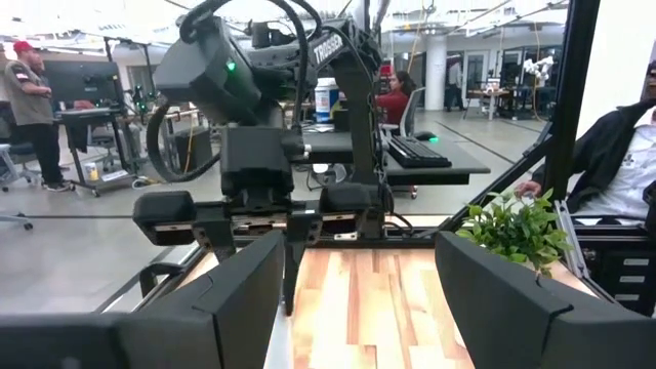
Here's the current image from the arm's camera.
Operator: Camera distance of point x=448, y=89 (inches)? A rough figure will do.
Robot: ~172 inches.
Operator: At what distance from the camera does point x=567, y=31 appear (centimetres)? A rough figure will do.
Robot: ~56 centimetres.
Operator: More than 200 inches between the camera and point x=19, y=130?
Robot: No.
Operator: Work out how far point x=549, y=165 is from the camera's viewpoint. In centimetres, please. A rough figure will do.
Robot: ~63 centimetres.
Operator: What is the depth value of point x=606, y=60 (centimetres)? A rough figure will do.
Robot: ~269 centimetres.
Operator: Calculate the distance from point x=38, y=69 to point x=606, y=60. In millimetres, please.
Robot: ~5128 millimetres.
